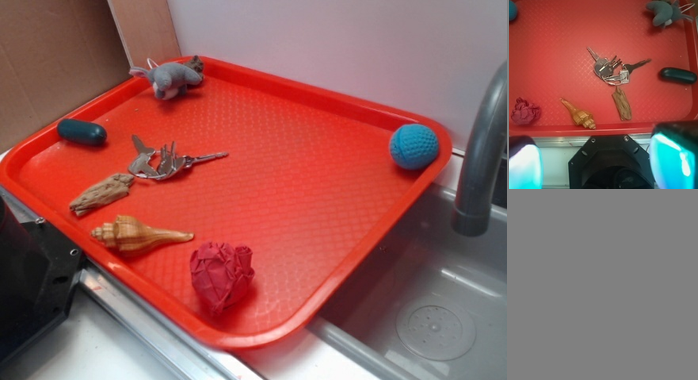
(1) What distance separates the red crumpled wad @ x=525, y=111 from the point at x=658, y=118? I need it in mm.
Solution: Approximately 250 millimeters.
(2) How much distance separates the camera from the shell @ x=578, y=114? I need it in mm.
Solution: Roughly 278 millimeters from the viewpoint.
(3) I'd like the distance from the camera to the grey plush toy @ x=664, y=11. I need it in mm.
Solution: The camera is 270 millimeters from the grey plush toy @ x=664, y=11.
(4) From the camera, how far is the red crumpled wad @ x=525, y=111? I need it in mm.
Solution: It's about 264 millimeters away.
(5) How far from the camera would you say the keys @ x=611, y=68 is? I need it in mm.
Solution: Maybe 297 millimeters.
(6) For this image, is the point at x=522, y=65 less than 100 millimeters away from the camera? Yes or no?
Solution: No.
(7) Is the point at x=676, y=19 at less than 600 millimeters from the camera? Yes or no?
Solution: Yes.
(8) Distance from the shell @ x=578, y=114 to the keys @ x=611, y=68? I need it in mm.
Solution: 108 millimeters
